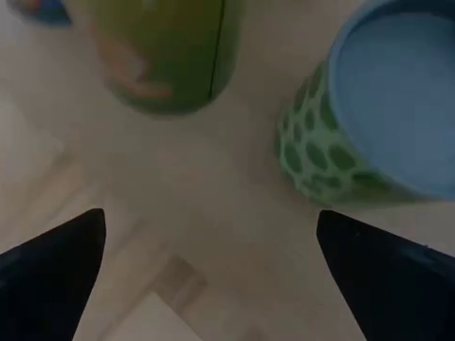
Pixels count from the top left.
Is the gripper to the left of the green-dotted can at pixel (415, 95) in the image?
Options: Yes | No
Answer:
Yes
